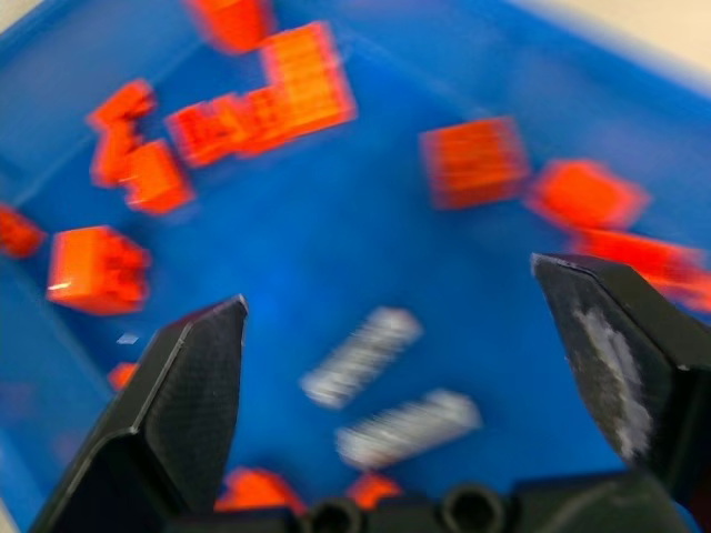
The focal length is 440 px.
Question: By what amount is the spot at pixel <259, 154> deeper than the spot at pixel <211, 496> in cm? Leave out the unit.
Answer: 13.7

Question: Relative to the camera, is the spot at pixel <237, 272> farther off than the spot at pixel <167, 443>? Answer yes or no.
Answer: Yes.

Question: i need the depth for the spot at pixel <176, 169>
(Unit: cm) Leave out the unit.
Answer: 21.3

